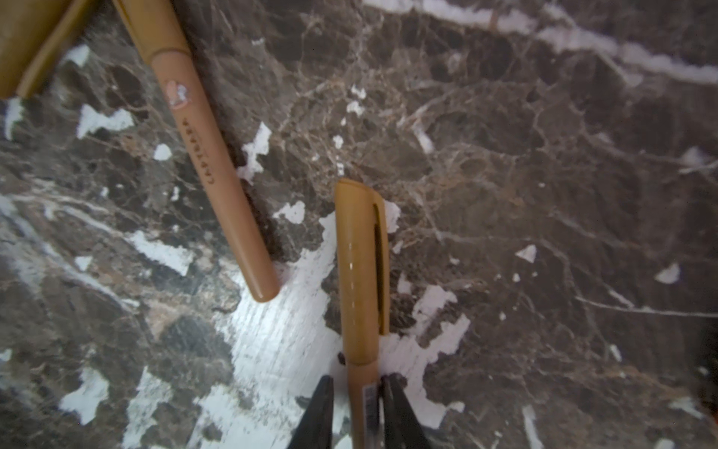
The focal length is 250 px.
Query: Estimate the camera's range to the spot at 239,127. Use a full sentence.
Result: By my estimate, the spot at 239,127 is 9.0 centimeters from the camera.
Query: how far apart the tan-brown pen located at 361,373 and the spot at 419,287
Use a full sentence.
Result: Going straight from the tan-brown pen located at 361,373 to the spot at 419,287 covers 3.5 centimeters.
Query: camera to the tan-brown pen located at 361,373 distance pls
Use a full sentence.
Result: The distance from the camera to the tan-brown pen located at 361,373 is 8.6 centimeters.
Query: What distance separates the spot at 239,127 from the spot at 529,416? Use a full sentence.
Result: The spot at 239,127 and the spot at 529,416 are 15.2 centimeters apart.
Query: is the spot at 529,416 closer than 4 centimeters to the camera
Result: no
